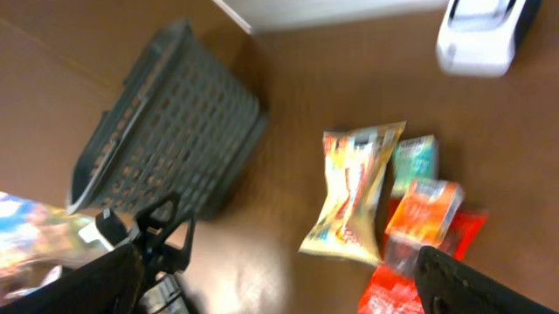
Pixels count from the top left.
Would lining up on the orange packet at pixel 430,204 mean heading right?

yes

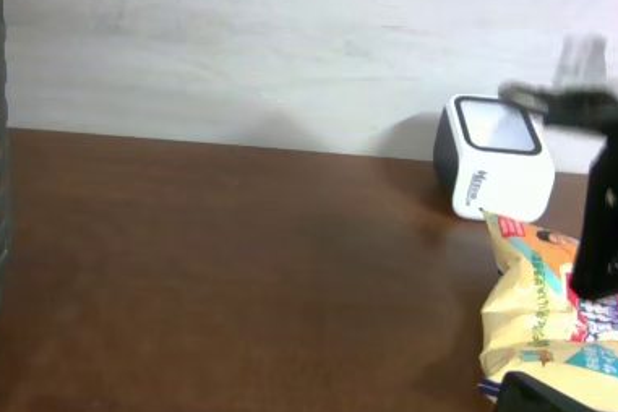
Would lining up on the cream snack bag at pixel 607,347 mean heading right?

yes

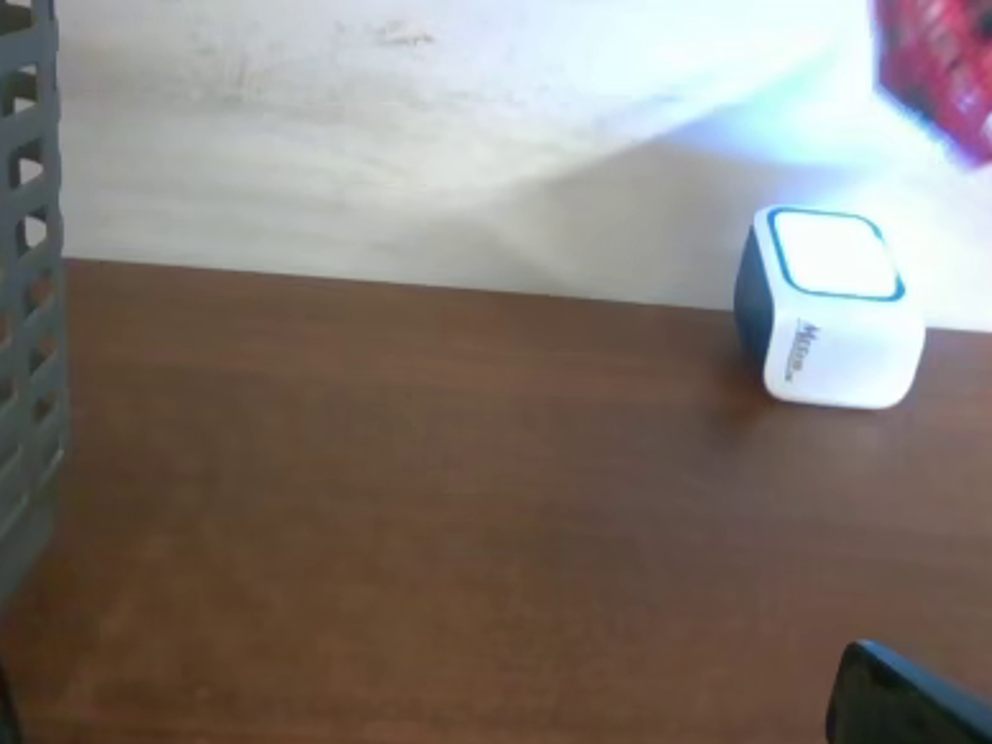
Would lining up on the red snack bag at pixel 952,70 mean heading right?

yes

